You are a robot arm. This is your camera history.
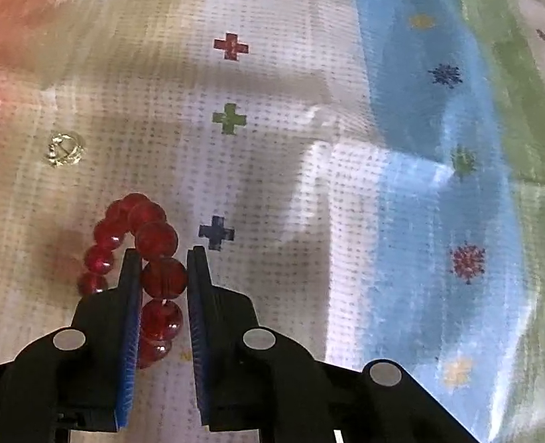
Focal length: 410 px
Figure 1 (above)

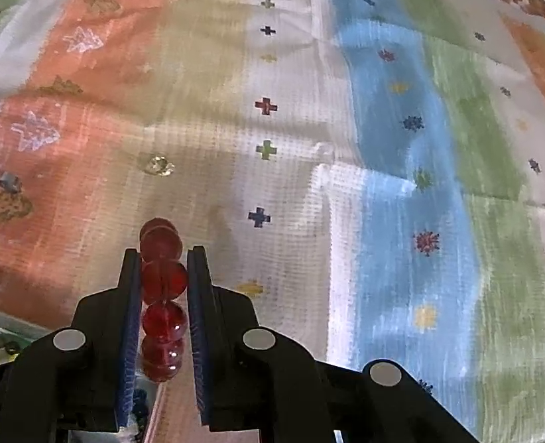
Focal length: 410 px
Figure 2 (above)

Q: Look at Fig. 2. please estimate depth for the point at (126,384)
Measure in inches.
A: about 2.9 inches
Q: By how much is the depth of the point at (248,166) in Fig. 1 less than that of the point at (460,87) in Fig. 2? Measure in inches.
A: 9.4 inches
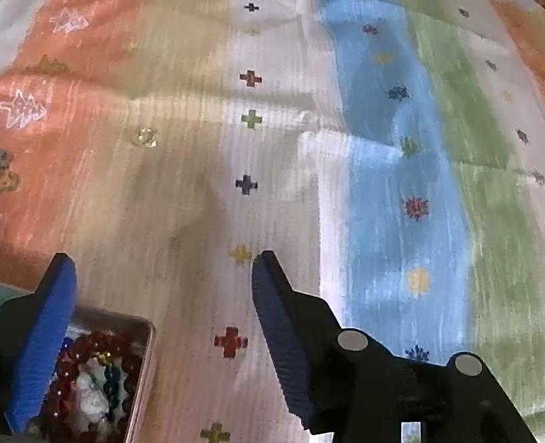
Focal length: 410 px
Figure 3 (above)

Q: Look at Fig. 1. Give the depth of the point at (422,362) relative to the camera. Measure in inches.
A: about 7.5 inches
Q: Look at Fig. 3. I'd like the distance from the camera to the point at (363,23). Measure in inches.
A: about 16.8 inches
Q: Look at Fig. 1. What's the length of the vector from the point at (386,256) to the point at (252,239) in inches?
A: about 2.7 inches
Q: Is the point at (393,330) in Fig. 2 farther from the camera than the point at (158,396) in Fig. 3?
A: yep
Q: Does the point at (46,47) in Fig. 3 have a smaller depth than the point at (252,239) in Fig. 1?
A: nope
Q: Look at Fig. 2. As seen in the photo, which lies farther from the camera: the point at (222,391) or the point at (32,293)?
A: the point at (32,293)
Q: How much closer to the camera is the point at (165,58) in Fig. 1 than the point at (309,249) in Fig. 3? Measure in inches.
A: 3.0 inches
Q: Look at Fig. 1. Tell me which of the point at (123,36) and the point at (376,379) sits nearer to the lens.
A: the point at (376,379)
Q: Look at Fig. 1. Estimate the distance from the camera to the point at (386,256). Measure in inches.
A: about 7.9 inches
